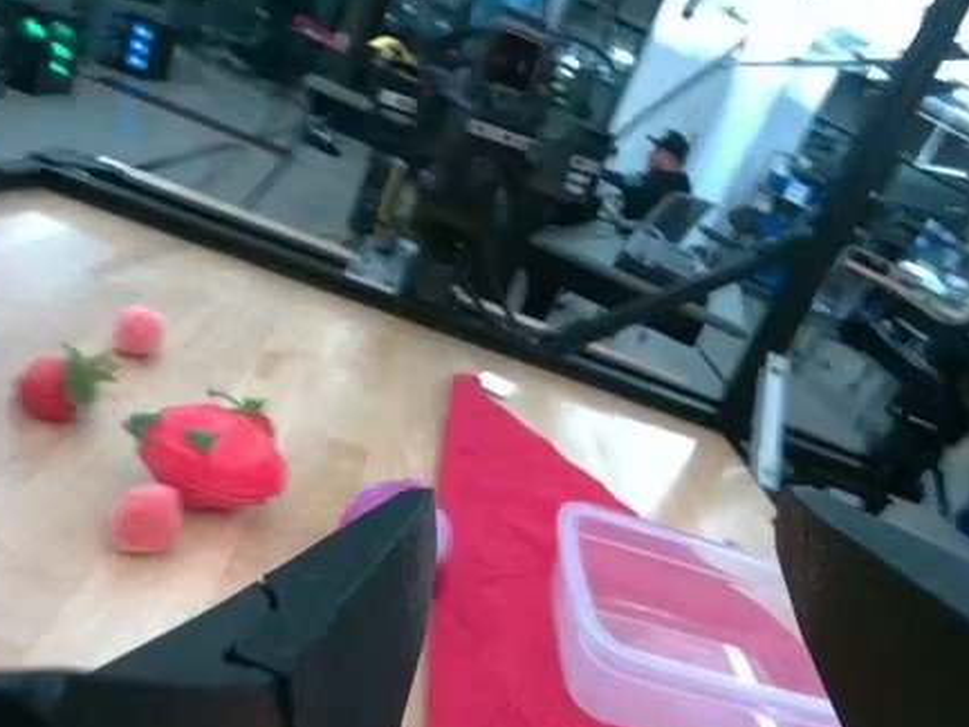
How wide does the hand have to open to take the small red strawberry at (57, 384)? I need it in mm. Answer in a sentence. Answer: The real-world width of the small red strawberry at (57, 384) is close to 39 mm.
Need depth of the small red strawberry at (57, 384) from the camera. I need it in mm. Answer in a sentence. Answer: From the lens, the small red strawberry at (57, 384) is about 360 mm away.
